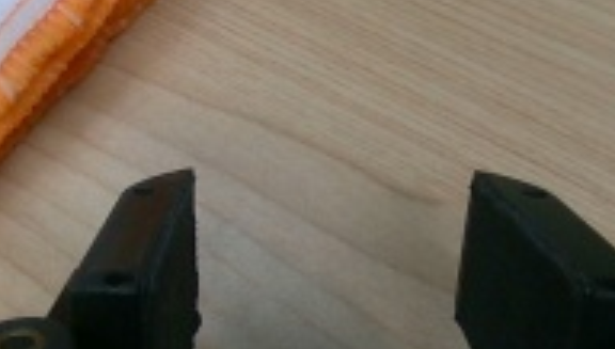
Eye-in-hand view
which is nearer, the surface at (27, 212) or the surface at (434, 113) -> surface at (27, 212)
Depth estimate for the surface at (571, 296), please. In cm, please. A rough figure will do. -> 7
Is the surface at (353, 254) farther from the camera than the surface at (200, 27), or is it the other way around? -> surface at (200, 27)
What's the spatial distance between the surface at (27, 212) and the surface at (571, 296)? In cm, please. A rough figure will do. -> 10
Which of the surface at (283, 49) or the surface at (421, 296) is the shorter distance from the camera? -> surface at (421, 296)
Give an estimate of the distance between the surface at (283, 49) and the surface at (434, 113). In cm, please. A rough figure will do. -> 4
